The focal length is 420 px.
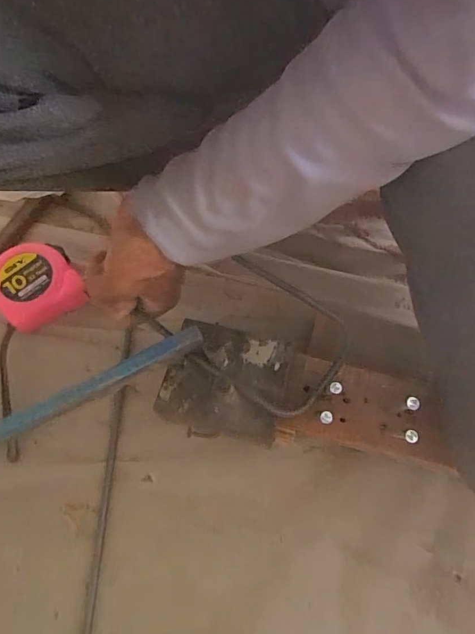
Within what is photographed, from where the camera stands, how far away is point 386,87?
0.207m

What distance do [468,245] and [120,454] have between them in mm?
331

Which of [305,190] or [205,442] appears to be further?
[205,442]

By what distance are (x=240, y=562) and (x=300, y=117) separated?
33.4cm

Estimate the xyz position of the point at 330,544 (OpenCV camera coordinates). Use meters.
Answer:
(0.080, 0.195, 0.354)

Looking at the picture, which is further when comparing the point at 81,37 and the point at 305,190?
the point at 305,190

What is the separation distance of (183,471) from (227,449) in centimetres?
4.4

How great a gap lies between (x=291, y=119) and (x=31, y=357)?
34.4cm

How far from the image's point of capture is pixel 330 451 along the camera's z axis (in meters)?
0.385

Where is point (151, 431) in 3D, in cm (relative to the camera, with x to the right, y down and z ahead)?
(-8.2, 10.9, 39.4)

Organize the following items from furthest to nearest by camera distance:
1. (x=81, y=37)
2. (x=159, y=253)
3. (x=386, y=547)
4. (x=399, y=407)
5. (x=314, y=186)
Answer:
1. (x=386, y=547)
2. (x=399, y=407)
3. (x=159, y=253)
4. (x=314, y=186)
5. (x=81, y=37)

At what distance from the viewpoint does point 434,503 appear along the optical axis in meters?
0.362

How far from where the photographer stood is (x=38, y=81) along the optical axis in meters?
0.187

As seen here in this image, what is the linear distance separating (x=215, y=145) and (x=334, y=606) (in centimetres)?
36.4

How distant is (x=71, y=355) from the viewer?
434mm

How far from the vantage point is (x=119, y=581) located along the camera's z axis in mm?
348

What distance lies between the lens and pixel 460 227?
23.3 cm

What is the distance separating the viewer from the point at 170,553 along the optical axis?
0.353 metres

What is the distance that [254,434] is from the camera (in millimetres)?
303

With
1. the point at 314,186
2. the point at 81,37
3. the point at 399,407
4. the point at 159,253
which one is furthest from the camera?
the point at 399,407

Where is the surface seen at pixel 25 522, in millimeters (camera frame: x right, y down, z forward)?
(-191, 185, 374)

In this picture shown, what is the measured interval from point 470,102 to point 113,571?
0.413 meters

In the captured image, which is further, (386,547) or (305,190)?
(386,547)
